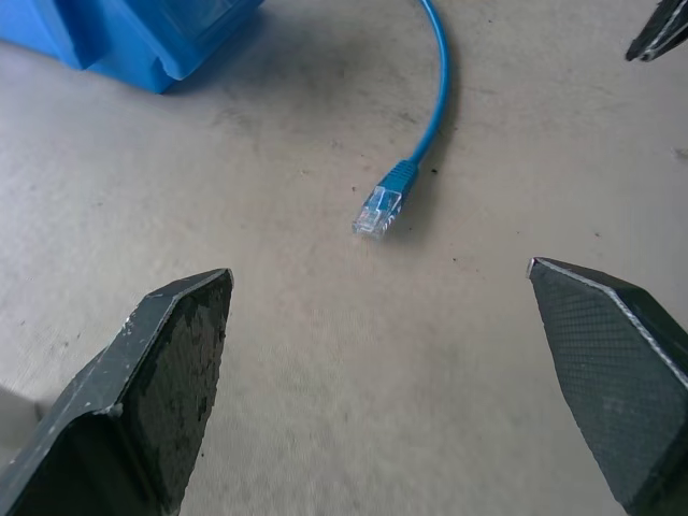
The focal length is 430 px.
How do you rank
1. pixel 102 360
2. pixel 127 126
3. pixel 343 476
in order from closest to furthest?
pixel 102 360 → pixel 343 476 → pixel 127 126

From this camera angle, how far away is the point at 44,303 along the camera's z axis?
13.9 cm

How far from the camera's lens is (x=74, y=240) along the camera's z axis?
0.501 ft

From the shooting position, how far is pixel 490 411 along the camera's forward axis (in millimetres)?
129

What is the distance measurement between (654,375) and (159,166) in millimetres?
175

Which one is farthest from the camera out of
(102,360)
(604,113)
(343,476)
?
(604,113)

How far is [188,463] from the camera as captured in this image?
0.074m

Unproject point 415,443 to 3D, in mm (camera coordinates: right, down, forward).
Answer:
(20, 53, 123)

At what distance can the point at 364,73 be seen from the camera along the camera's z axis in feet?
0.712

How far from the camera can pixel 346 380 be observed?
0.432 ft

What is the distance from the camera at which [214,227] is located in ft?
0.523

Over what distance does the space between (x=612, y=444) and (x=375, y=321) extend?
0.080m

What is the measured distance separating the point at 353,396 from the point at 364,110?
0.134 metres

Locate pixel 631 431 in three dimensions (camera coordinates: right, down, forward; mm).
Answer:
(46, 28, 67)

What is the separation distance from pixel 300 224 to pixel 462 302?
66 millimetres

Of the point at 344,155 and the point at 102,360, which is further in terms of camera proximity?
the point at 344,155

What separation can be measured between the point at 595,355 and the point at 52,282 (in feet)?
0.524

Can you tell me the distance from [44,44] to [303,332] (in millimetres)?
182

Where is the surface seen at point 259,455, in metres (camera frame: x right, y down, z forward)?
(-0.024, 0.055, 0.118)

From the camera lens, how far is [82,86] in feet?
0.650

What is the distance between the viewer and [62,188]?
0.543ft

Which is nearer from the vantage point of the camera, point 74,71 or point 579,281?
point 579,281

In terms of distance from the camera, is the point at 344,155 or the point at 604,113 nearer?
the point at 344,155
